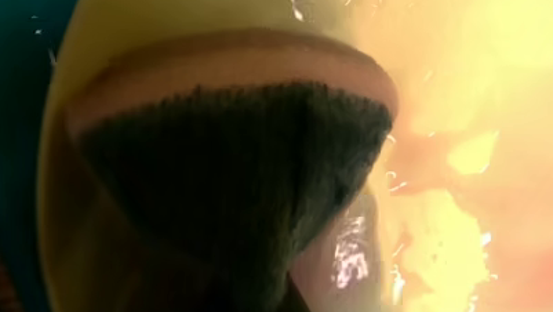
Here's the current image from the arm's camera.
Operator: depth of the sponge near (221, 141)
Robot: That's 2.9in.
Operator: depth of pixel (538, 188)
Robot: That's 4.0in.
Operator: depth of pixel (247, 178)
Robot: That's 2.9in.
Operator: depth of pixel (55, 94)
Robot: That's 3.0in.
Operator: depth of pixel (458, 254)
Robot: That's 4.1in.
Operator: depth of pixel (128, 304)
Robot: That's 3.4in.
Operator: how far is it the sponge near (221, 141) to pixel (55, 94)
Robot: approx 1.2in
